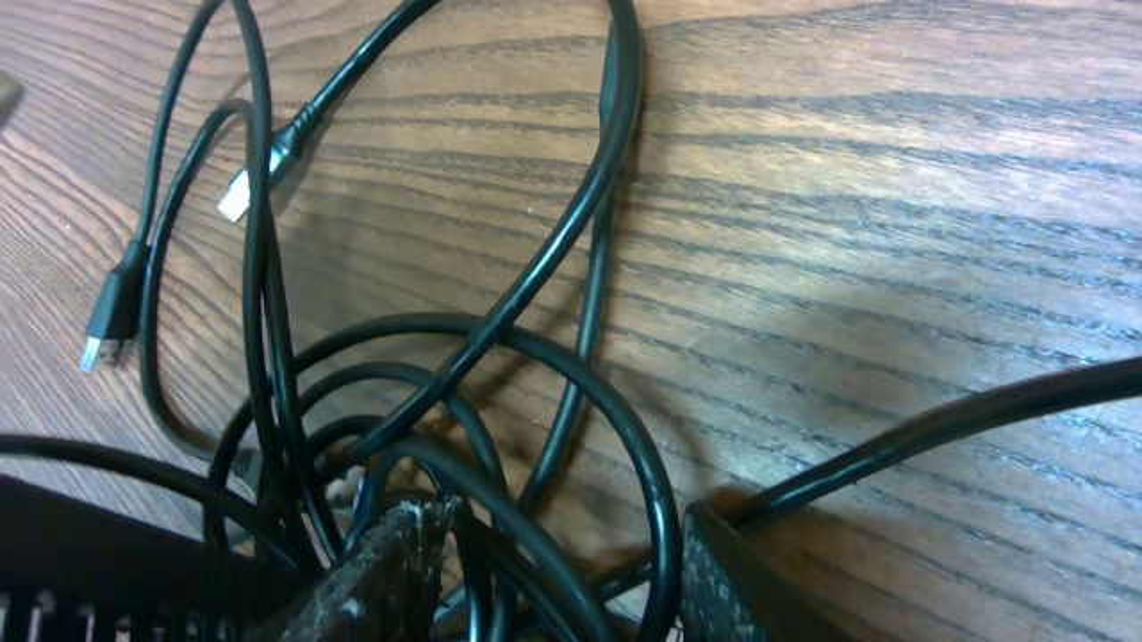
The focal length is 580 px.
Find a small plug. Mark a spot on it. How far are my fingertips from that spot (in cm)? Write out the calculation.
Where the fingertips would meet: at (565, 530), depth: about 9.5 cm
Small plug: at (113, 323), depth: about 21.1 cm
Forward = object depth - fingertip depth = 21.1 - 9.5 = 11.6 cm
Right of the fingertips: about -16.7 cm
Down from the fingertips: about -3.3 cm
Distance = sqrt(forward^2 + right^2 + down^2) = sqrt(11.6^2 + (-16.7)^2 + (-3.3)^2) = 20.6 cm
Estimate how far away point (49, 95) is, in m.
0.294
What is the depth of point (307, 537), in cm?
13.1
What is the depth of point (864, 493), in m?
0.100
